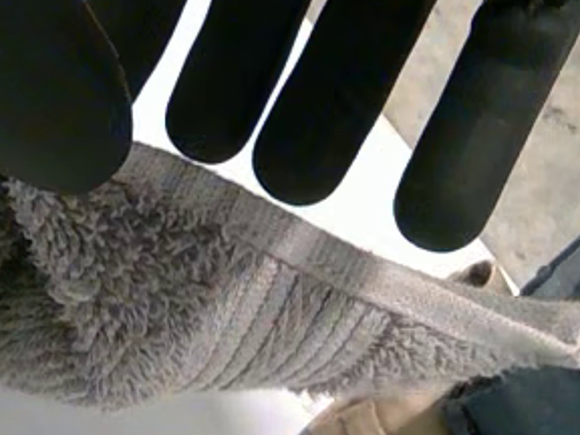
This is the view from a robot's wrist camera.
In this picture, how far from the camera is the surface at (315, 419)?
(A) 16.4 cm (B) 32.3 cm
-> B
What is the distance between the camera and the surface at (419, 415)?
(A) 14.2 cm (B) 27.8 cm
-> B
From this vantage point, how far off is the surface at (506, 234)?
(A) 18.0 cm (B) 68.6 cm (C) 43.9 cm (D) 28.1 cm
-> B
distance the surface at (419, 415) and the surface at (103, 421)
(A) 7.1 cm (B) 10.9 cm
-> B
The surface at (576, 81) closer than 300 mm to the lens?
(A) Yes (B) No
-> B
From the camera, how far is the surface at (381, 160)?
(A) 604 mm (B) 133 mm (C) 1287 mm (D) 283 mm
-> A
